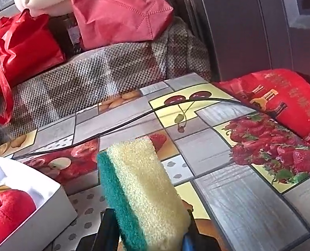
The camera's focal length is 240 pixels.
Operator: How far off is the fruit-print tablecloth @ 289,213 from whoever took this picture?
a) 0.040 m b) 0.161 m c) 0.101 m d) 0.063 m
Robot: b)
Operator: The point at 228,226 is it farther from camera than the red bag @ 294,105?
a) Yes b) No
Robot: b)
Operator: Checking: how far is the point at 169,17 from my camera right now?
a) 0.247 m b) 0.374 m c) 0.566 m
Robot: c)
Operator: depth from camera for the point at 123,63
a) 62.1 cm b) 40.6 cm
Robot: a)
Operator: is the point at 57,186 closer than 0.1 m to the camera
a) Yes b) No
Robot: b)
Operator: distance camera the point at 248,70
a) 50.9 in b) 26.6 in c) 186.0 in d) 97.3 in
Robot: b)
